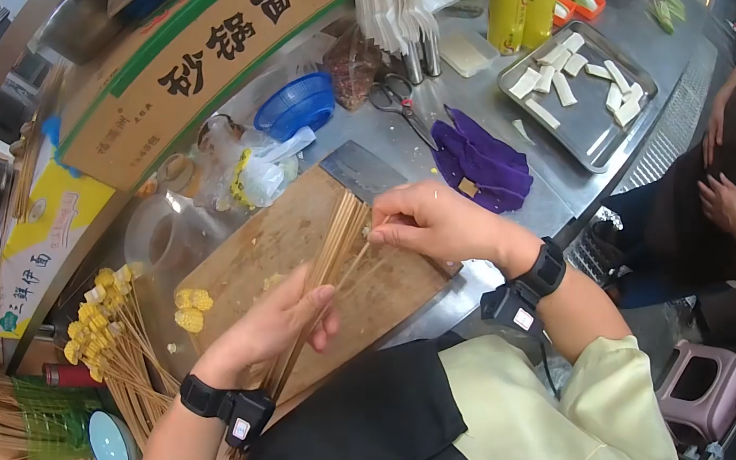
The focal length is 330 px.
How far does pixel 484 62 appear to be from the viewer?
658 mm

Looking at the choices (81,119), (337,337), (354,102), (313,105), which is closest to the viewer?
(81,119)

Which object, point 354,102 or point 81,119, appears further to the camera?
point 354,102

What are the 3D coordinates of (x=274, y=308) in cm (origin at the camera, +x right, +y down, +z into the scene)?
(-8.2, 7.0, 27.7)

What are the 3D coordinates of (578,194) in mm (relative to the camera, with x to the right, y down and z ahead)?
(418, -70, 549)

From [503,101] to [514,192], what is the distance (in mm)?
221

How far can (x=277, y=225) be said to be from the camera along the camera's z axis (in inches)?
23.88

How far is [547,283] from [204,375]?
31.7 cm

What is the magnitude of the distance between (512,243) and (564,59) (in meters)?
0.648

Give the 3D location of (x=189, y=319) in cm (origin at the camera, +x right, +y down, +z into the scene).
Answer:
(-34.1, 17.4, 55.2)

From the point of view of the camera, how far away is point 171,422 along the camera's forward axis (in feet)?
0.795

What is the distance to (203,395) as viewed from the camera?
24.9 centimetres

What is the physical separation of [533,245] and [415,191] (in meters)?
0.116

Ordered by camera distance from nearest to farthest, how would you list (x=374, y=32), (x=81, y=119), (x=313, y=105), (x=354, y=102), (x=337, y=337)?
(x=81, y=119) → (x=374, y=32) → (x=337, y=337) → (x=313, y=105) → (x=354, y=102)

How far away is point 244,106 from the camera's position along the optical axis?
2.119 ft

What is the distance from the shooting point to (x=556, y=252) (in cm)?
26.4

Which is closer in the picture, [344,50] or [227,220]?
[344,50]

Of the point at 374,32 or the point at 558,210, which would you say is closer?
the point at 374,32

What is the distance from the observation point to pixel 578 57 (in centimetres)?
60.5

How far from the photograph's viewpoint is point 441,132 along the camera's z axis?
2.010 feet

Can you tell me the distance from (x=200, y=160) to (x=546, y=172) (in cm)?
71.6

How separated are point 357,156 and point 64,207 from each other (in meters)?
0.524

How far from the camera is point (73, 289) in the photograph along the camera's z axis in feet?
2.515
